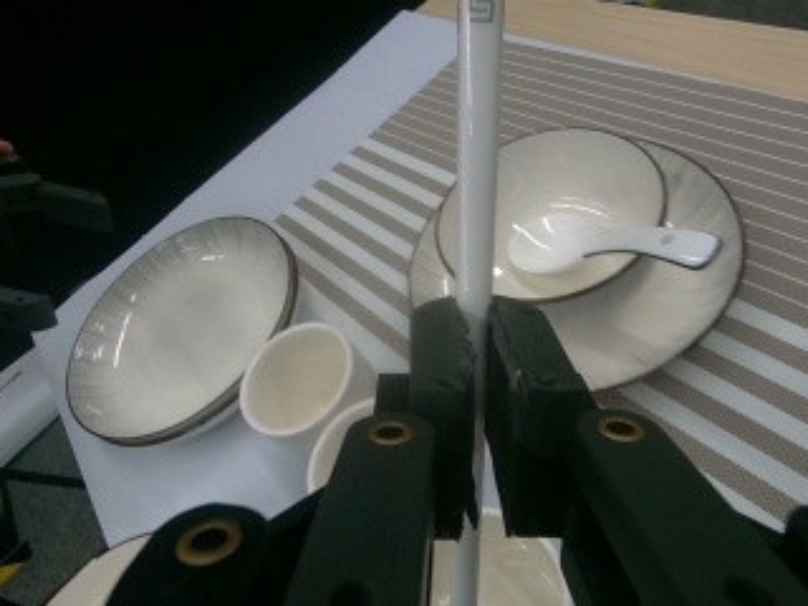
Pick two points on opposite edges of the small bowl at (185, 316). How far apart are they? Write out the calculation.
Actual size ≈ 17.8 cm
Opposite edges: (111, 440), (251, 220)
Apparent size = √((251 - 111)² + (440 - 220)²) = 261 px
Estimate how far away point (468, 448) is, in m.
0.078
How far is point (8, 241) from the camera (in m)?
0.333
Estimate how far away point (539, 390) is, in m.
0.074
